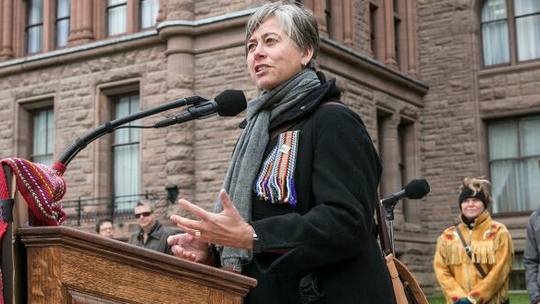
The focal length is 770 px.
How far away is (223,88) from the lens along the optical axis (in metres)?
17.9

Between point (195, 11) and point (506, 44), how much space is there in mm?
9812

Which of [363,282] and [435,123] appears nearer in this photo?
[363,282]

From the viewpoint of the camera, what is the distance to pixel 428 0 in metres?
23.9

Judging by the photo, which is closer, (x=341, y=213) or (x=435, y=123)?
(x=341, y=213)

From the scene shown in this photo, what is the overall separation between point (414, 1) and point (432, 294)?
9.05 meters

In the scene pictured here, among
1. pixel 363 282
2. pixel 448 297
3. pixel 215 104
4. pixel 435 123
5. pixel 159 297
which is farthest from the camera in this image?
pixel 435 123

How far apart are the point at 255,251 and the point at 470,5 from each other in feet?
72.7

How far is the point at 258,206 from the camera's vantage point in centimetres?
253

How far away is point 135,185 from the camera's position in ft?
63.7

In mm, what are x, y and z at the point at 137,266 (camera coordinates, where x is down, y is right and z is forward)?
(298, -345, 2009)

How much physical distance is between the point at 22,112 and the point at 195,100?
61.7ft

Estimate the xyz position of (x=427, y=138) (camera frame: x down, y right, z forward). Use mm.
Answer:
(-424, 4793, 23174)

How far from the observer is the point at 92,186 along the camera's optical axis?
63.8ft

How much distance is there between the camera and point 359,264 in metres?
2.41

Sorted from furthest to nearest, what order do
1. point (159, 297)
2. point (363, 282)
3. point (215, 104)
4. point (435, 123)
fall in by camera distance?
1. point (435, 123)
2. point (215, 104)
3. point (363, 282)
4. point (159, 297)

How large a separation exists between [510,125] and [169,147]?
10608mm

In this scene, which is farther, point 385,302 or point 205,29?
point 205,29

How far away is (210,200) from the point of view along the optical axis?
1728 centimetres

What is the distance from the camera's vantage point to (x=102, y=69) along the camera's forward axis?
19.7 metres

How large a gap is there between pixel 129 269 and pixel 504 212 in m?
21.3

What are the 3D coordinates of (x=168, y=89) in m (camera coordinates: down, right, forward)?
(-1.47, -2.37, 18.15)

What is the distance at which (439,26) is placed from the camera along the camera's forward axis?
23542 millimetres
